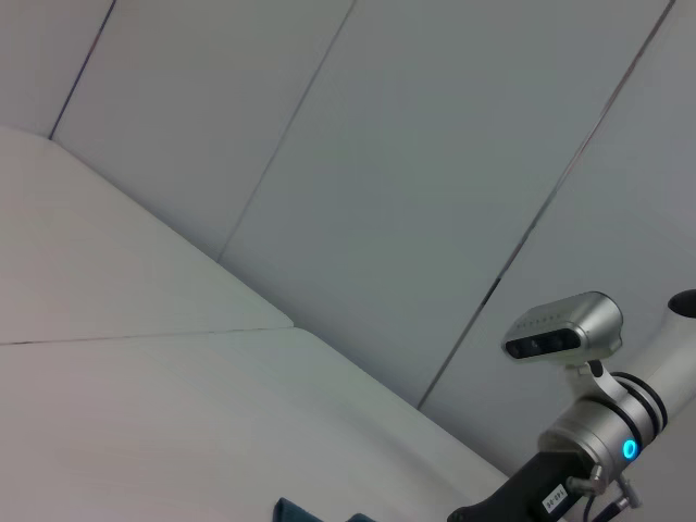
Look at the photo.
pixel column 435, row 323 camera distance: 89.6 centimeters
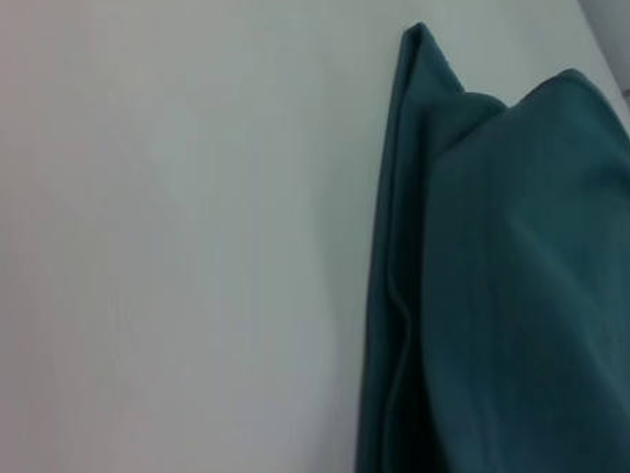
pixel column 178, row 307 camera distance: 18.8 centimeters
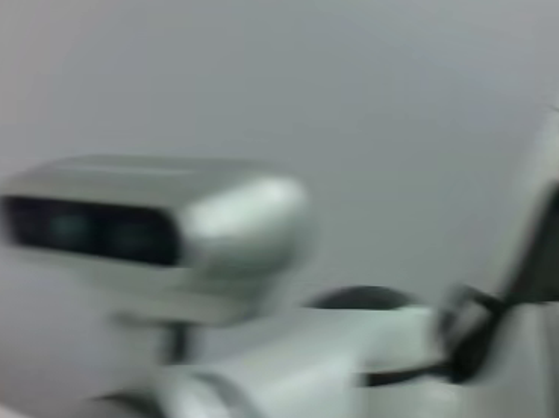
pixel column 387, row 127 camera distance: 62.0 centimeters
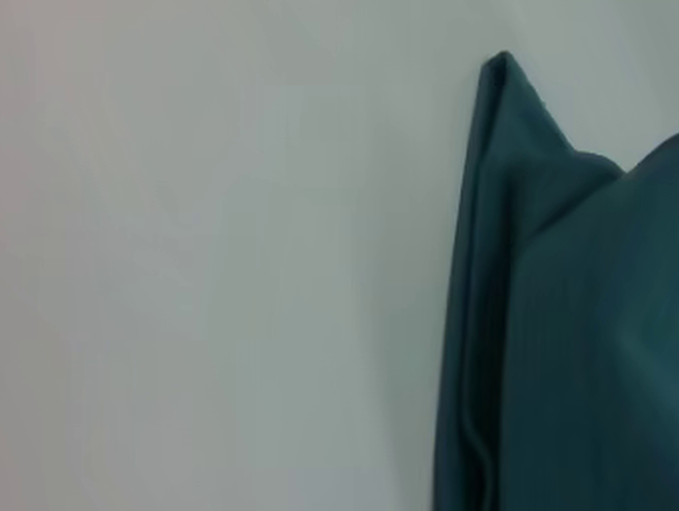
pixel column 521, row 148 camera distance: 36.6 centimeters
